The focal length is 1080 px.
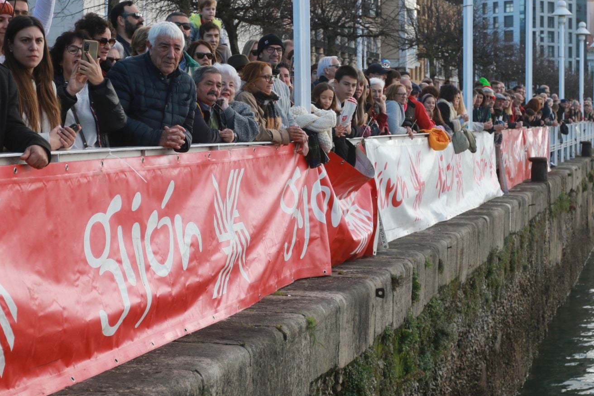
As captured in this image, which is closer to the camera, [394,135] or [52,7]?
[52,7]

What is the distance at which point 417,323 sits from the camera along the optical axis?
719cm

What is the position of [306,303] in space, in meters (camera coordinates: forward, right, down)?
(5.45, 0.05, 0.53)

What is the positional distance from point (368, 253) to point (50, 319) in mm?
3909

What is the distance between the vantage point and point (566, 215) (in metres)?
17.6

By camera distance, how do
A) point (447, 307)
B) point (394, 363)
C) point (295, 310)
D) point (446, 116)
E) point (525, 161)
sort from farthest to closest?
1. point (525, 161)
2. point (446, 116)
3. point (447, 307)
4. point (394, 363)
5. point (295, 310)

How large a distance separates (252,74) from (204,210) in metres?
2.09

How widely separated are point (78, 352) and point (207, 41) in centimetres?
462

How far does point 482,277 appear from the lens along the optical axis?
9788 mm

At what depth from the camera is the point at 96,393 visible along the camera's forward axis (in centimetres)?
374

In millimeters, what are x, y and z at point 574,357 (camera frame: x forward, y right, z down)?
(12750, 3281, 1883)

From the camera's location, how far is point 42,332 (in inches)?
143

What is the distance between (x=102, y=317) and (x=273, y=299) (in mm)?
1716

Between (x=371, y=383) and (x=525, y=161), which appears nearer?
(x=371, y=383)

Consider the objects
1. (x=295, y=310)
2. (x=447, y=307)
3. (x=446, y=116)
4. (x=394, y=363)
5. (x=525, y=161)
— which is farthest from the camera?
(x=525, y=161)

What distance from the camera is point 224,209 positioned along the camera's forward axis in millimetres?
5166

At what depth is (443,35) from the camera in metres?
43.6

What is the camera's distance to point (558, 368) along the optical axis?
482 inches

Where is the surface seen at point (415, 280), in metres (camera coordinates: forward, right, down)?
(7.15, 0.79, 0.55)

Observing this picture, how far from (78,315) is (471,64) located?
1201 centimetres

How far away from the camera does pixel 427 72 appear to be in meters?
73.0

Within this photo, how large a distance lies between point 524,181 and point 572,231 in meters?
2.43
